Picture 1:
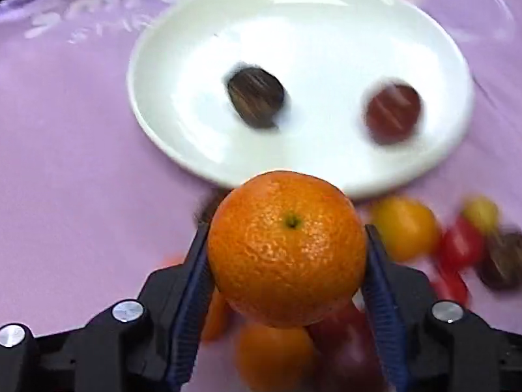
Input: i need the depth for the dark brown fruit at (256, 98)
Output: About 25.1 cm.
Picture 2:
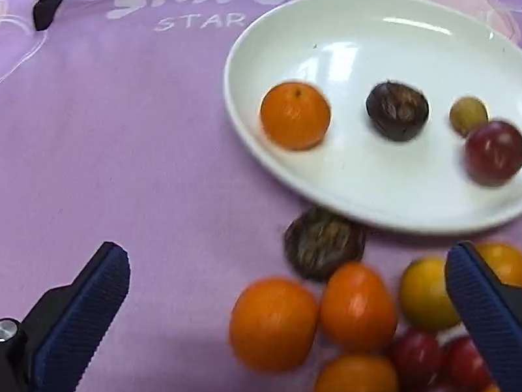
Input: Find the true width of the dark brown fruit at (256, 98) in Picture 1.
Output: That'd be about 4.2 cm.
